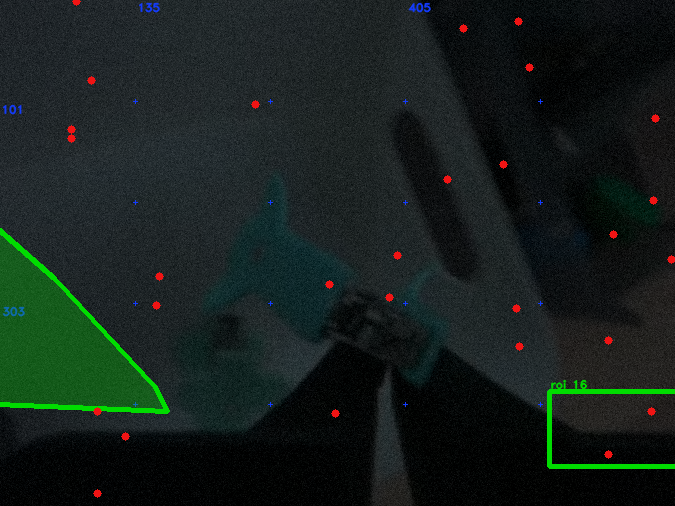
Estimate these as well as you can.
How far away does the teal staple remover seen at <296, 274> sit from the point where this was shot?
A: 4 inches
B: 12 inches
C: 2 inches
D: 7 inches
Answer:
A: 4 inches
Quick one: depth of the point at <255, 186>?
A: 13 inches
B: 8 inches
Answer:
B: 8 inches
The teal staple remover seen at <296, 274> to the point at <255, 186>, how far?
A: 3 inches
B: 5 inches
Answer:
B: 5 inches
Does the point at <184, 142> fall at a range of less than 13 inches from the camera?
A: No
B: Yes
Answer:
B: Yes
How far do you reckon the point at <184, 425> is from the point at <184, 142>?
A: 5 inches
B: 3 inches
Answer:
A: 5 inches
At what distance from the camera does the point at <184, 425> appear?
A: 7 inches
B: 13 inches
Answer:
A: 7 inches
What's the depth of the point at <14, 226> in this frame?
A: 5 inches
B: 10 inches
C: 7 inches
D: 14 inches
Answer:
C: 7 inches
